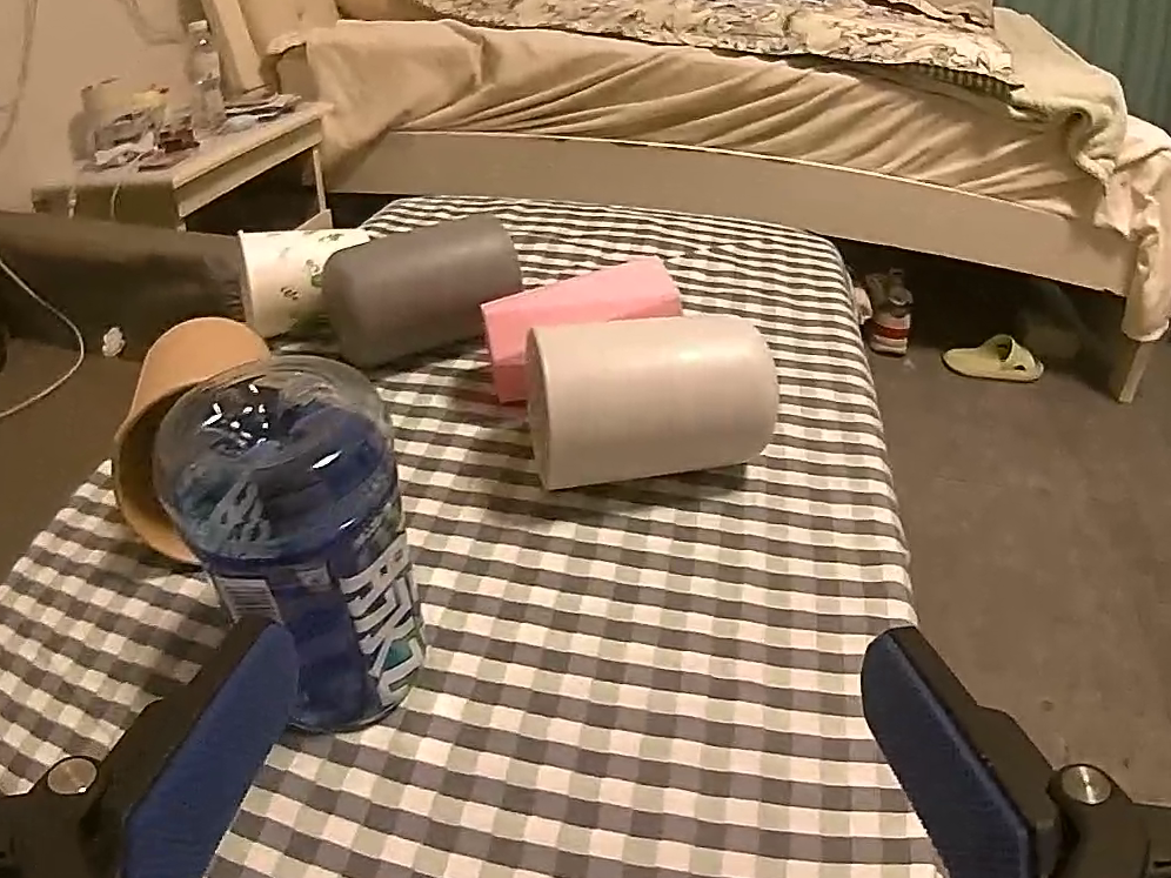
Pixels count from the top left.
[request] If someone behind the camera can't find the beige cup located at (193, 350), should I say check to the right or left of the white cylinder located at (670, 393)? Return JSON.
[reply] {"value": "left"}
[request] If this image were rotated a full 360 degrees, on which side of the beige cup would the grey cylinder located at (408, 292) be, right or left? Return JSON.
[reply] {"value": "right"}
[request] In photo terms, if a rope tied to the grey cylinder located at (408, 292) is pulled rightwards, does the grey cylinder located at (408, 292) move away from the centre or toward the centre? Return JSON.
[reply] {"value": "toward the centre"}
